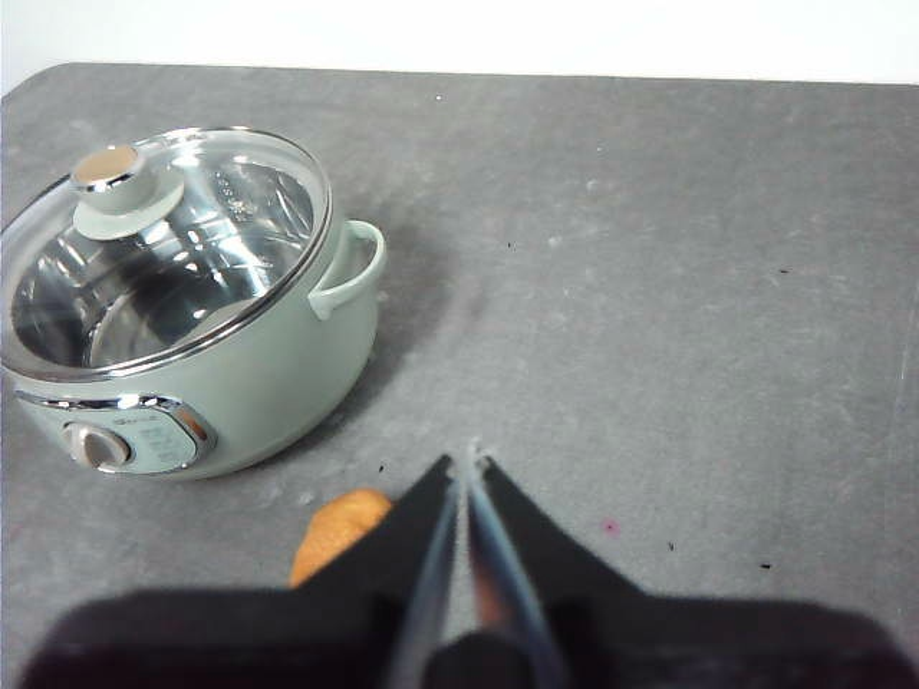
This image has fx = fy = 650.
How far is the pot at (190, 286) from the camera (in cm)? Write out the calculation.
Physical size ≈ 25.5 cm
Opposite edges: (190, 129), (198, 476)
Size in the image = √((198 - 190)² + (476 - 129)²) = 347 px
Depth = focal length · physical size / size in the image = 650 · 25.5 / 347 = 47.8 cm
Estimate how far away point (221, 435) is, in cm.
41.0
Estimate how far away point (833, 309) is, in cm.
48.6
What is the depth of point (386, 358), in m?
0.518
